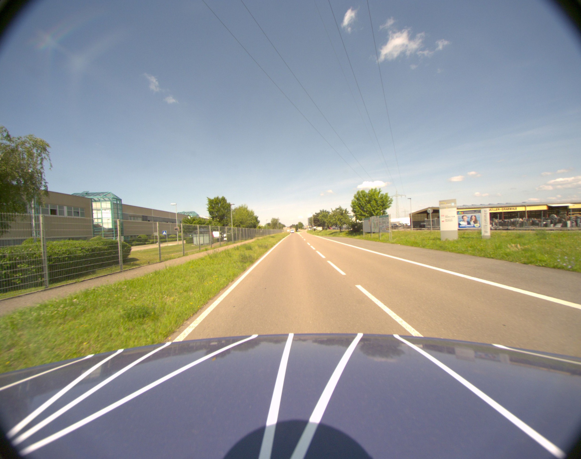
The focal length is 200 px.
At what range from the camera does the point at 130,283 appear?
22.0 feet

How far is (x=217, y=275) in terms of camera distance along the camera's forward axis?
24.4 ft

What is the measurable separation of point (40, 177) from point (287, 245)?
18.6 m

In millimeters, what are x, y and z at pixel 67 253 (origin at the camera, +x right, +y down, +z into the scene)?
(-9043, 890, 8242)

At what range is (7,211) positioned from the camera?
12.4 metres

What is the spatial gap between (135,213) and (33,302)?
59.0 metres

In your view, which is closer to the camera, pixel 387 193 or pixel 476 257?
pixel 476 257

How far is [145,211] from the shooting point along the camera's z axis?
57125 mm

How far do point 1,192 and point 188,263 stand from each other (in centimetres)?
1211

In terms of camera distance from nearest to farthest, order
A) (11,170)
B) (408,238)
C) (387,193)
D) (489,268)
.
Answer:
(489,268) < (11,170) < (408,238) < (387,193)

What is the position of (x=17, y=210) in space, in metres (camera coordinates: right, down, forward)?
(-16.27, -1.28, 12.10)

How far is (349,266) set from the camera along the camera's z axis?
29.1 feet

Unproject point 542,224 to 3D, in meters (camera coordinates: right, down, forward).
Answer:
(32.45, -0.98, 26.36)

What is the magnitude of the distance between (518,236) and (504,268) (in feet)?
25.7

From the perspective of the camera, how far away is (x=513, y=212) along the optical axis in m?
49.0

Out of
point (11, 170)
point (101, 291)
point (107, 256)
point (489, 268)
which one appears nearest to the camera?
point (101, 291)

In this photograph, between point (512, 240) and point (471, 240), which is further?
point (471, 240)

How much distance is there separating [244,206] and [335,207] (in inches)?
829

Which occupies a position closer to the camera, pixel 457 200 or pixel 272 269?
pixel 272 269

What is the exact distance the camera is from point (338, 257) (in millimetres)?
11705

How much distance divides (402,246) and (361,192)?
656 inches

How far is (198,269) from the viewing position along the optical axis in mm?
8524

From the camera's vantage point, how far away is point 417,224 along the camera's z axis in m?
56.3
